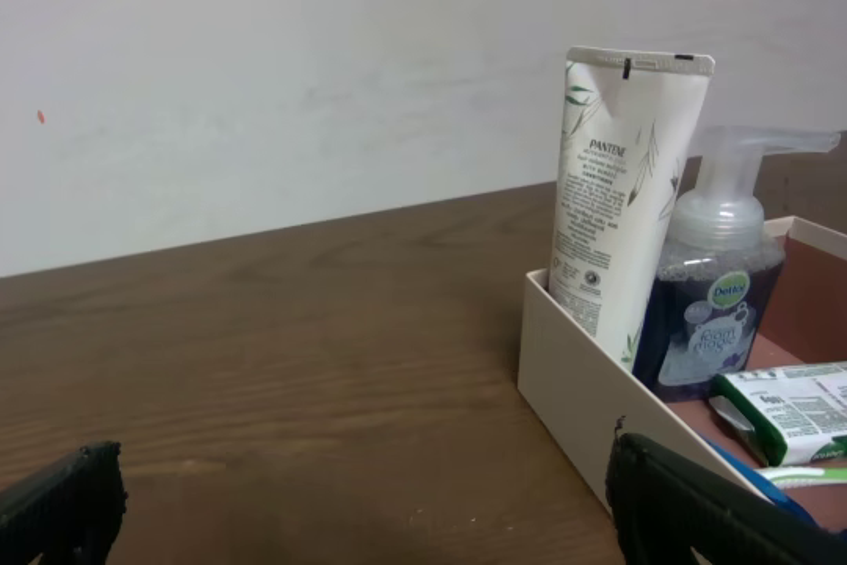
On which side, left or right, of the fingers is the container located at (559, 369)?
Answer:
right
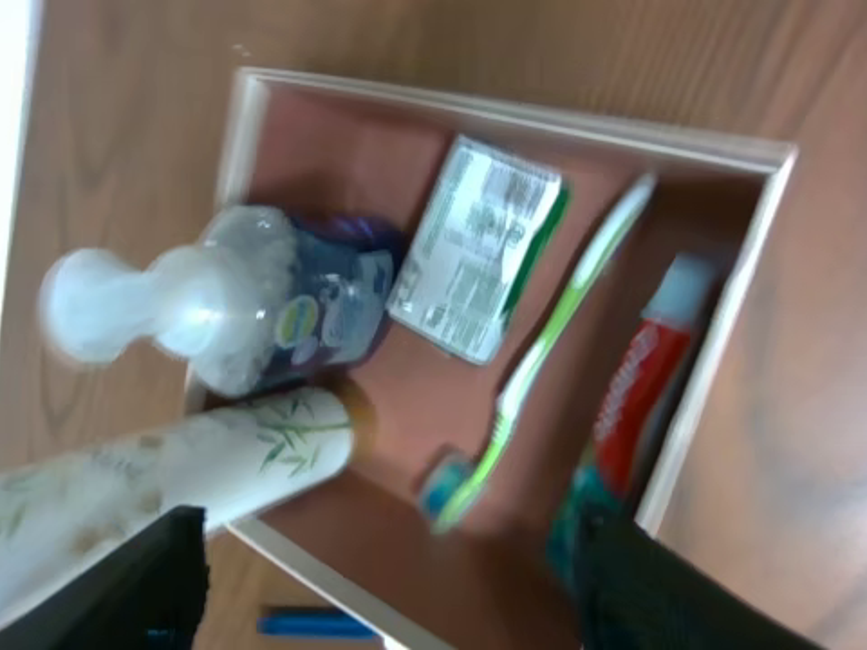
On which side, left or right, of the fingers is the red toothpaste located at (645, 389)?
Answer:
right
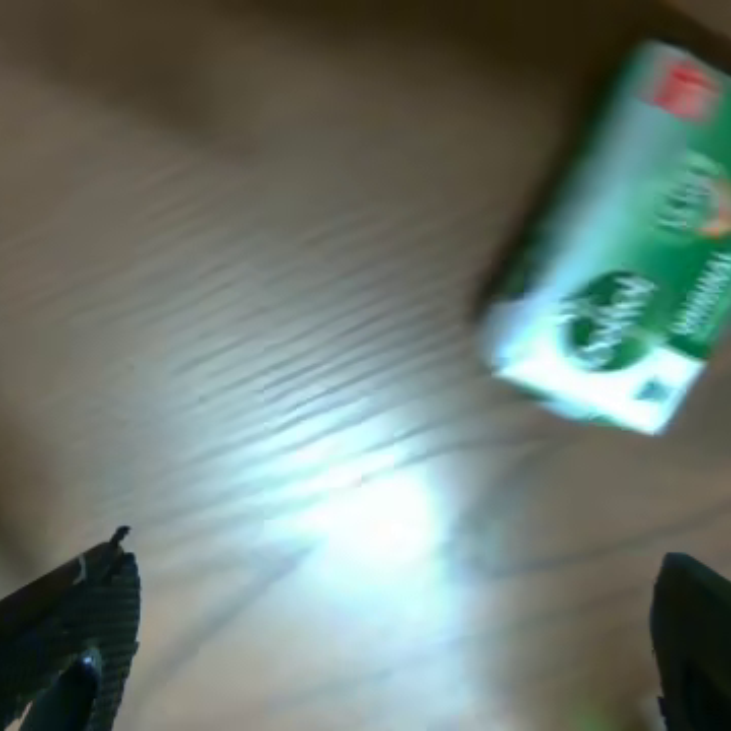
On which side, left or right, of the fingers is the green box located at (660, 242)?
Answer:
right
